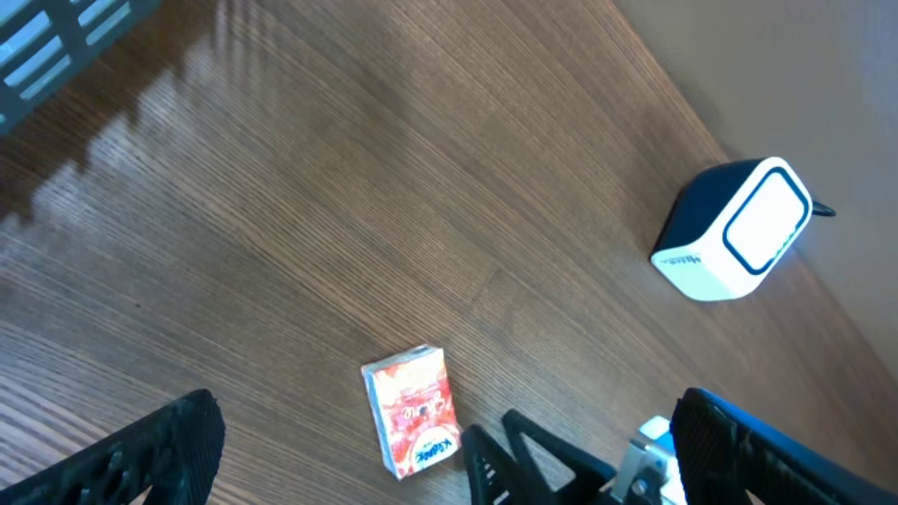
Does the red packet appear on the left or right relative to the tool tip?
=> Left.
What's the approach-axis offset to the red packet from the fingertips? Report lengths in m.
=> 0.155 m.
